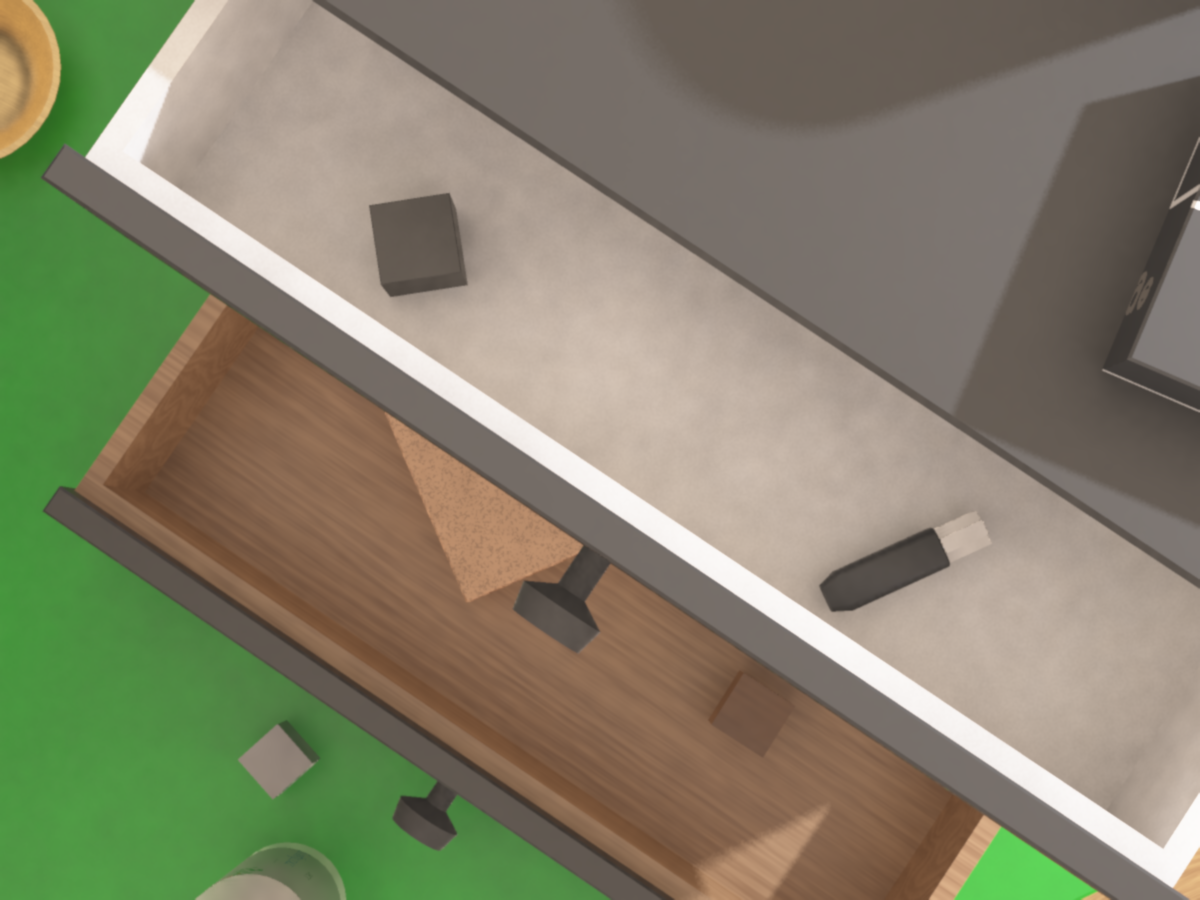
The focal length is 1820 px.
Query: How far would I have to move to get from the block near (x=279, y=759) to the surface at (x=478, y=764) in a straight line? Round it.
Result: 0.11 m
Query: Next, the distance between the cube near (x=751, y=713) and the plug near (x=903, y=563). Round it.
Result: 0.20 m
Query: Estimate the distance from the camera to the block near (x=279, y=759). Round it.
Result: 0.77 m
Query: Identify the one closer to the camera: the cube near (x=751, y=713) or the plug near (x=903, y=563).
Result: The plug
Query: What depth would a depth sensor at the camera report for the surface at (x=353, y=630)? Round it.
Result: 0.78 m
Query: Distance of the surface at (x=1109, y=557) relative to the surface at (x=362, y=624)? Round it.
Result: 0.33 m
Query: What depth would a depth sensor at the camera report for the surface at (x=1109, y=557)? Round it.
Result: 0.59 m
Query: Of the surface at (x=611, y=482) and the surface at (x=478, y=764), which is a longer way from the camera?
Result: The surface at (x=478, y=764)
